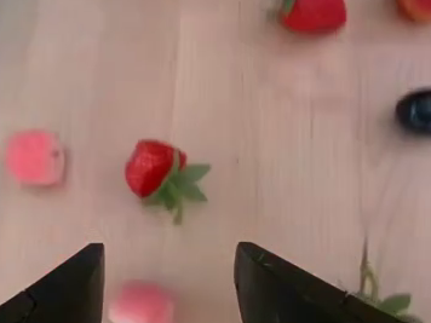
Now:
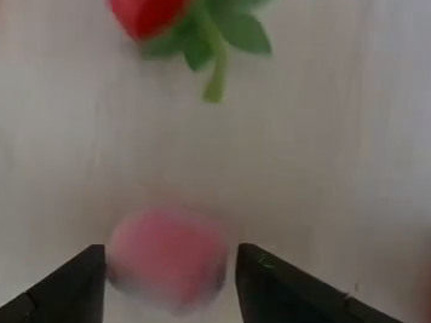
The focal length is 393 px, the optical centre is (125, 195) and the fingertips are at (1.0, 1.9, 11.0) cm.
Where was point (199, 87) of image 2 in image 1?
[171, 218]
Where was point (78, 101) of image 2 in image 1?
[109, 230]
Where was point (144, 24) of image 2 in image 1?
[144, 191]
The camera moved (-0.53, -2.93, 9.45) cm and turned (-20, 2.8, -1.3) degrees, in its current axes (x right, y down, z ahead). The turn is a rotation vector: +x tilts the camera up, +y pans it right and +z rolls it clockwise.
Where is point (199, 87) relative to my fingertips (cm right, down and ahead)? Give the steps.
Match in image 1: (171, 218)
Lens distortion: small
With the camera's turn undone = (171, 218) rotated by (20, -2.8, 1.3) degrees = (154, 79)
Parallax in x = 154 - 199 = -45 px
Pixels from centre = 154 - 125 = 29 px
Depth = (focal length * move right - pixels from centre * move ahead) / parallax = (393 * (-0.53) - 29 * 9.45) / (-45) = (-208.29 - 274.05) / (-45) = -482.34 / (-45) = 10.7 cm
Right of the camera = (x - centre x) * depth / focal length = (199 - 125) * 10.7 / 393 = 2.0 cm
Down from the camera = (y - centre y) * depth / focal length = (87 - 195) * 10.7 / 393 = -2.9 cm
Offset = (right, down, depth) - fingertips = (2.0, -2.9, 10.7) - (1.0, 1.9, 11.0) = (1.0, -4.8, -0.3) cm
Between the fingers? no
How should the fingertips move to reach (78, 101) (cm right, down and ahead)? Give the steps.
Match in image 1: (109, 230)
Lens distortion: small, but the parallax is too slight for a reliable depth
Estimated depth ≈ 11.6 cm
Right of the camera = (x - centre x) * depth / focal length = (78 - 125) * 11.6 / 393 = -1.4 cm
Down from the camera = (y - centre y) * depth / focal length = (101 - 195) * 11.6 / 393 = -2.8 cm
Offset = (right, down, depth) - fingertips = (-1.4, -2.8, 11.6) - (1.0, 1.9, 11.0) = (-2.4, -4.7, 0.6) cm
Between the fingers? no
